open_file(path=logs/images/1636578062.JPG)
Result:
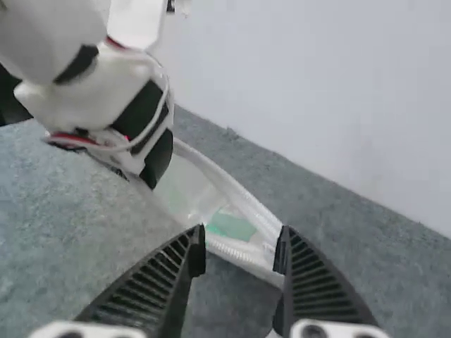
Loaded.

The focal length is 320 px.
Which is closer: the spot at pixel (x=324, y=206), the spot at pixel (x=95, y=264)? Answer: the spot at pixel (x=95, y=264)
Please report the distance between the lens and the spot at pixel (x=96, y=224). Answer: 0.392 m
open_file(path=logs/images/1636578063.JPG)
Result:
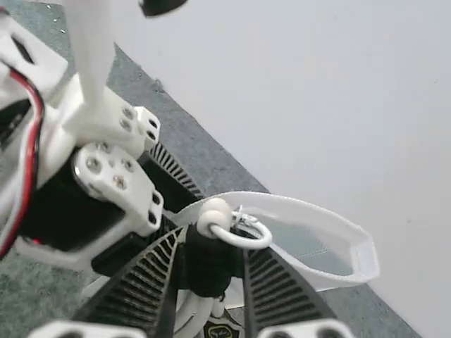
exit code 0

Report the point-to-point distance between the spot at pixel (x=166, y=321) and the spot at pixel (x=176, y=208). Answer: 0.083 m
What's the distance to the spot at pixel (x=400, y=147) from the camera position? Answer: 0.459 m
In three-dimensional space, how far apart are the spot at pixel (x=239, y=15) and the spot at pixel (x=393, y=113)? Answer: 0.299 m
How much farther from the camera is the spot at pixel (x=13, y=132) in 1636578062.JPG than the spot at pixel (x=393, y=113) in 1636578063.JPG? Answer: 0.086 m
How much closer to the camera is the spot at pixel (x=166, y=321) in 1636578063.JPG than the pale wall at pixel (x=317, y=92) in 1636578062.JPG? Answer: 0.373 m
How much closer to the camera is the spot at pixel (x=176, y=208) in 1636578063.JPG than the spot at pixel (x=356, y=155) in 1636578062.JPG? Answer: 0.297 m
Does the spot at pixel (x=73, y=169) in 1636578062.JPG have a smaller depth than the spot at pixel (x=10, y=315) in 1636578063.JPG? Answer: no
